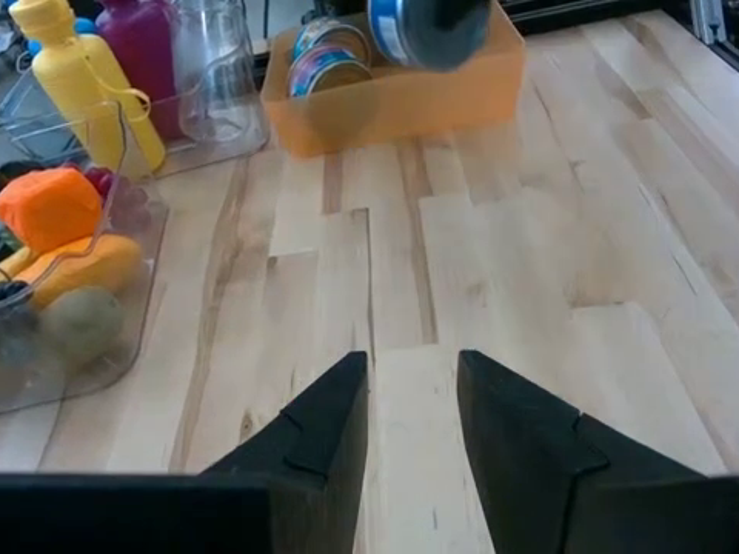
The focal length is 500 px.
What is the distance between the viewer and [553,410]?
76 millimetres

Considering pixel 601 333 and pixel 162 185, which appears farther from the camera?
pixel 162 185

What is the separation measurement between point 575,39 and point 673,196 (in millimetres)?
297

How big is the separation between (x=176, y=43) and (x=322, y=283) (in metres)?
0.333

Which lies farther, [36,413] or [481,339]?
[36,413]

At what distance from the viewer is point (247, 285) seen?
40.3 centimetres

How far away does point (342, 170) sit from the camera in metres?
0.487

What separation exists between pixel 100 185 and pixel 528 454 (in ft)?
1.561

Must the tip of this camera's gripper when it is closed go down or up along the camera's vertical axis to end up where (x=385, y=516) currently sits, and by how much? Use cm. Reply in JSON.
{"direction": "down", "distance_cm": 10.5}

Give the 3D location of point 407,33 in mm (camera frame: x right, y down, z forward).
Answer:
(25, -160, 327)

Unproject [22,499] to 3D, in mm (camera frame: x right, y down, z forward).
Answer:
(-24, 16, 34)

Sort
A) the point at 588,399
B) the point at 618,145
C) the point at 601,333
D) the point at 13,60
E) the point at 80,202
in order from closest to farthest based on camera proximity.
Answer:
the point at 588,399, the point at 601,333, the point at 80,202, the point at 618,145, the point at 13,60

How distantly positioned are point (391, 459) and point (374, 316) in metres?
0.106

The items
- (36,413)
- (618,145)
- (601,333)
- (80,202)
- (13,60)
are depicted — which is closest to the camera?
(601,333)

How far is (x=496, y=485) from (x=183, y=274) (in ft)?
1.283

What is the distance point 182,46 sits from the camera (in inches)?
20.69

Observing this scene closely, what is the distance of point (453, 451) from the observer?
27.5 cm

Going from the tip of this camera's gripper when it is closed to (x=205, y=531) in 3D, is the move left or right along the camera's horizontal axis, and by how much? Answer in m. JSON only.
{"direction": "left", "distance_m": 0.022}

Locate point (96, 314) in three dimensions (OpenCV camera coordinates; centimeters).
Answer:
(-19.0, 2.6, 34.5)

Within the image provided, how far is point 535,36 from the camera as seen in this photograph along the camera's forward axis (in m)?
0.605

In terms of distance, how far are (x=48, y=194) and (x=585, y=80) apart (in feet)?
1.674

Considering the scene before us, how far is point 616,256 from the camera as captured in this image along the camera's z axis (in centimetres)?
34.8

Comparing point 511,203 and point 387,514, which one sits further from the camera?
point 511,203

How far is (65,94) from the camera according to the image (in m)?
0.465

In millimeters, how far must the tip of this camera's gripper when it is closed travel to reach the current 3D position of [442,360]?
214

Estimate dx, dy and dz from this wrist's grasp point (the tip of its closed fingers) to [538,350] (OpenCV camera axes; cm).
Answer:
(9.5, 2.5, 20.0)

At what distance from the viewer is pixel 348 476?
73 millimetres
